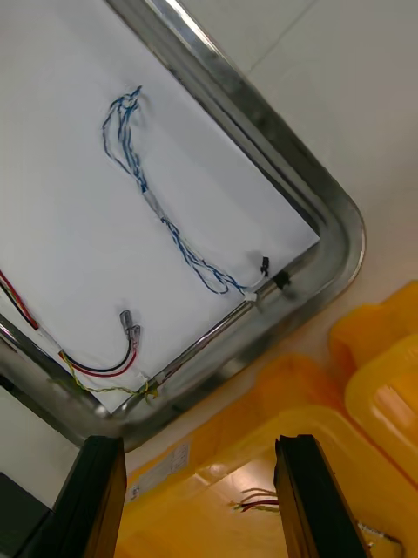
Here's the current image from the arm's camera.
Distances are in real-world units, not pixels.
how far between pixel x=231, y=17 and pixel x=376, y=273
Roughly 17.6 cm.
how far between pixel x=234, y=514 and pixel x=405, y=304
Roughly 23.8 cm.
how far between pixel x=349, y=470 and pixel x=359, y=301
Roughly 14.8 cm.
